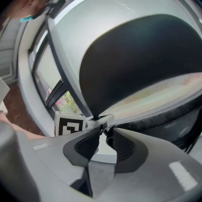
Identify the one closer to the camera: pixel (137, 64) or pixel (148, 104).
Answer:
Pixel (137, 64).
Identify the one closer to the camera: the backrest located at (143, 63) or pixel (83, 67).
Answer:
The backrest located at (143, 63).
Identify the one closer to the camera: pixel (84, 86) or pixel (61, 86).
Answer:
Pixel (84, 86).
Identify the one closer to the camera: pixel (90, 94) or pixel (125, 102).
Answer:
Pixel (90, 94).
From pixel (84, 86), how far is the backrest located at (143, 63)?
Answer:
16.8 cm.
Tell me the distance between pixel (148, 104) and pixel (125, 102).
Answer:
22.6 cm.
